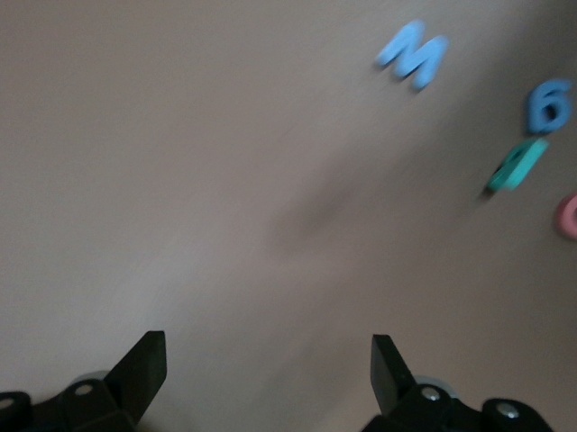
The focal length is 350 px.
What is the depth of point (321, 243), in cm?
25.9
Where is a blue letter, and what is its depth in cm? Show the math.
Pixel: (425, 58)
Opposite edges: (393, 38), (437, 67)
Size in the image = √((437 - 393)² + (67 - 38)²) = 53 px
Real size ≈ 3.6 cm
Distance from the camera = focal length × real size / size in the image = 350 × 3.6 / 53 = 23.8 cm
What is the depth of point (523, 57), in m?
0.237
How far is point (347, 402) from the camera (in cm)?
27.0
